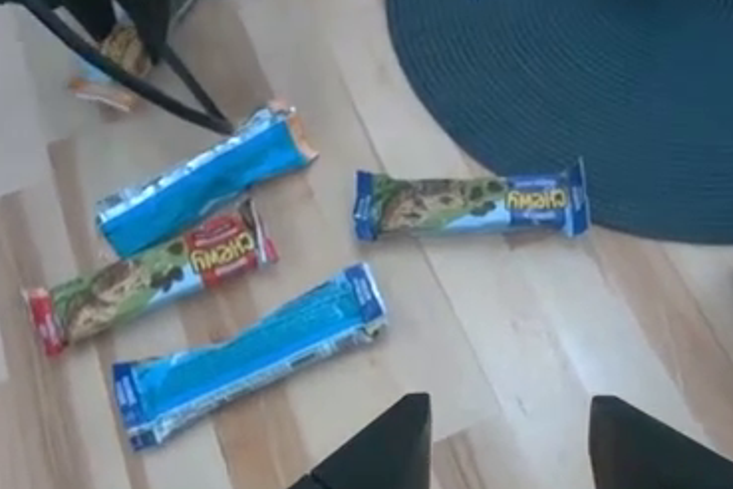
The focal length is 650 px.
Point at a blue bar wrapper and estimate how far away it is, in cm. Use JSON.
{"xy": [173, 386], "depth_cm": 31.1}
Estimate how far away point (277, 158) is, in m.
0.363
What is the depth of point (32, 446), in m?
0.314
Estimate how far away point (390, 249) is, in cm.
36.0
